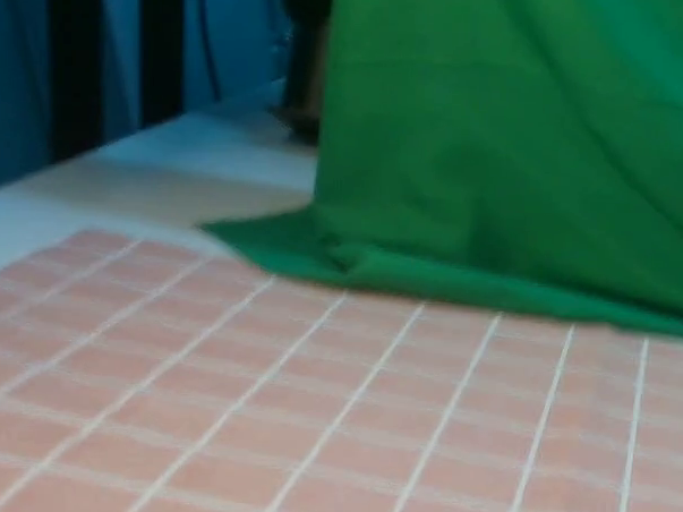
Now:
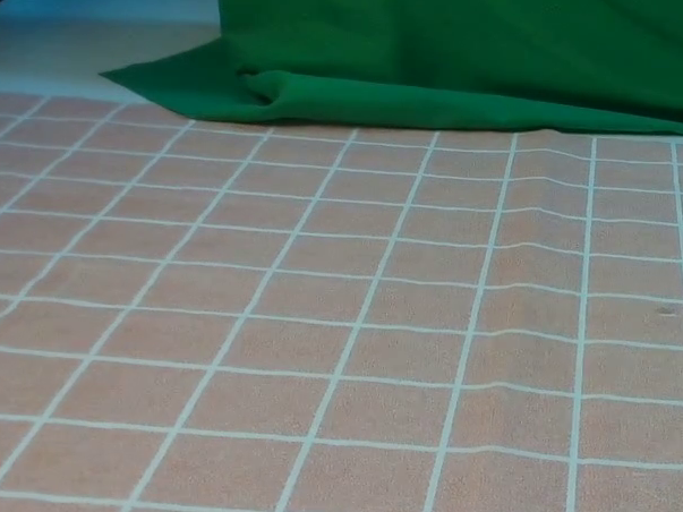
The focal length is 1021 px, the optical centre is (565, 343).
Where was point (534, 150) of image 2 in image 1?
[588, 343]
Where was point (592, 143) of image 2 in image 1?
[644, 343]
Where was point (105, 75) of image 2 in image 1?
[199, 226]
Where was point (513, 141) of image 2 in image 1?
[570, 332]
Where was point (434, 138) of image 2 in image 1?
[495, 320]
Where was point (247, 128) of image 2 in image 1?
[323, 290]
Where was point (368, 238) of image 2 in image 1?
[426, 409]
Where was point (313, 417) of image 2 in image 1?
out of view
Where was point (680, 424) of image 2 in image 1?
out of view
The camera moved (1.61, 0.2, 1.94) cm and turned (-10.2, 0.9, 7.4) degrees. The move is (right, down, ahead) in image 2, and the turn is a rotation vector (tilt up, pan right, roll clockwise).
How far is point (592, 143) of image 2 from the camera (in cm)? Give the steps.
Match in image 1: (644, 343)
Lens distortion: small
Without the rotation = (644, 343) rotated by (10.2, -0.9, -7.4) degrees = (617, 151)
Shift in x = 617 - 592 = 25 px
Pixels from centre = 617 - 565 = 52 px
Depth = (focal length * move right - pixels from centre * move ahead) / shift = (1021 * 1.61 - 52 * 1.94) / 25 = (1643.81 - 100.88) / 25 = 1542.93 / 25 = 61.7 cm
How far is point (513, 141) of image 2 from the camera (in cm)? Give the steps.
Match in image 1: (570, 332)
Lens distortion: small
Without the rotation = (570, 332) rotated by (10.2, -0.9, -7.4) degrees = (541, 149)
Shift in x = 541 - 513 = 28 px
Pixels from centre = 541 - 565 = -24 px
Depth = (focal length * move right - pixels from centre * move ahead) / shift = (1021 * 1.61 - (-24) * 1.94) / 28 = (1643.81 - (-46.56)) / 28 = 1690.37 / 28 = 60.4 cm
